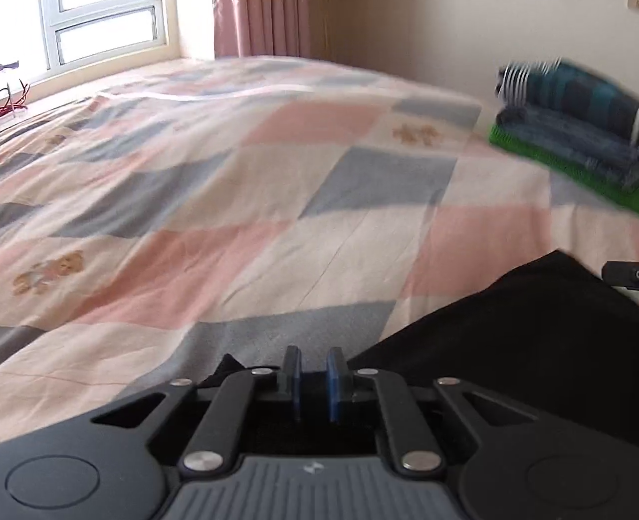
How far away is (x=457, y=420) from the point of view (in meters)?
0.07

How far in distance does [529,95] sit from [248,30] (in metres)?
1.57

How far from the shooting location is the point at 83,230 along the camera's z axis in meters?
0.34

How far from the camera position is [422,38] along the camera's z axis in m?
1.55

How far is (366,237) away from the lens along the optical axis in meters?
0.30

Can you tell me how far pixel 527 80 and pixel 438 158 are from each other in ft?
0.67

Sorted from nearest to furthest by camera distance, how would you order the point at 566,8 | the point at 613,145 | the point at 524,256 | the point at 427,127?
the point at 524,256 → the point at 613,145 → the point at 427,127 → the point at 566,8

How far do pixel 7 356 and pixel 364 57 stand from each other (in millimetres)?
2155

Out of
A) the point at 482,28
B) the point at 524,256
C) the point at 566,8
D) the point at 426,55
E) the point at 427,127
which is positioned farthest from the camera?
the point at 426,55

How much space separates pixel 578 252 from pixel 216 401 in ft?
1.15

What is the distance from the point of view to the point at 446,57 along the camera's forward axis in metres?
1.51

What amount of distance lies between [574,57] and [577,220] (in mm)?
1242

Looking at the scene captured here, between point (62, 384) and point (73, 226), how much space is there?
0.22 m

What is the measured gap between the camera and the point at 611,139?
35.7cm

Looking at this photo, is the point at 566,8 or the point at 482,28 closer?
the point at 566,8

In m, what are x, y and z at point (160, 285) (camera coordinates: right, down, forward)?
(-0.130, 0.020, 0.284)

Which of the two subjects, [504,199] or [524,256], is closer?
[524,256]

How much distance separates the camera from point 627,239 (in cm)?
31.5

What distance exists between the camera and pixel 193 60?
6.315ft

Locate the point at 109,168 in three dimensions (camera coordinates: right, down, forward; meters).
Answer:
(-0.304, -0.135, 0.469)

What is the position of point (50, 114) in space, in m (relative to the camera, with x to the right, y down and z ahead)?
(-0.782, -0.430, 0.812)

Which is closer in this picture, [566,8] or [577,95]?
[577,95]

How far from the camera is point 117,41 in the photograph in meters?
1.88
